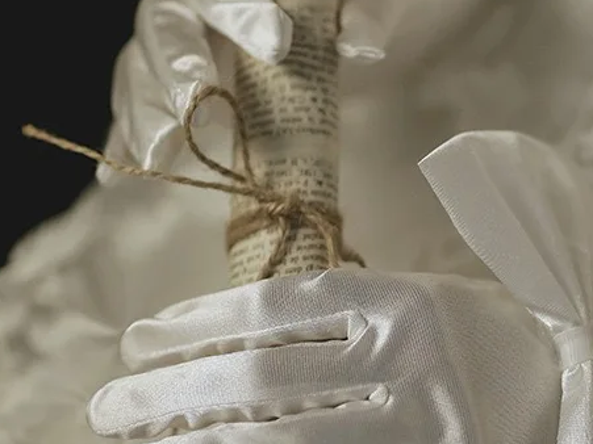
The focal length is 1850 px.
the rolled newspaper @ x=299, y=170 camera distance: 0.511 m
camera range to the ivory satin glove @ x=456, y=385: 0.468 m
est. distance the ivory satin glove @ x=456, y=385 to the twine bow @ x=236, y=184: 0.091 m
the twine bow @ x=236, y=184 depth value: 0.509 m
deeper object, pixel x=483, y=86 vs pixel x=517, y=231: Pixel x=483, y=86
camera-to-pixel x=141, y=259 distance: 0.578 m
sensor-to-pixel x=226, y=375 distance: 0.455 m
3D distance between the rolled newspaper @ x=299, y=170 and pixel x=141, y=259: 0.091 m
